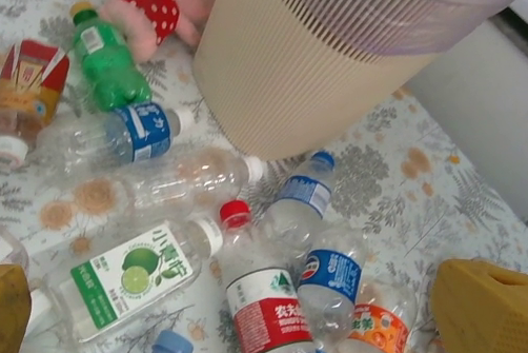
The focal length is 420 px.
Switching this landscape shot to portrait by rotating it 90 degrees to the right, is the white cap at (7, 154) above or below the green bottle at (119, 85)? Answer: above
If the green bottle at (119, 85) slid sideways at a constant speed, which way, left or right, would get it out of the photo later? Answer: right
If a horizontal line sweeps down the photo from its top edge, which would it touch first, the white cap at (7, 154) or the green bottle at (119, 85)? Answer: the green bottle
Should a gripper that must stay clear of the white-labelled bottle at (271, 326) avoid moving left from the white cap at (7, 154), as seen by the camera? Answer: no
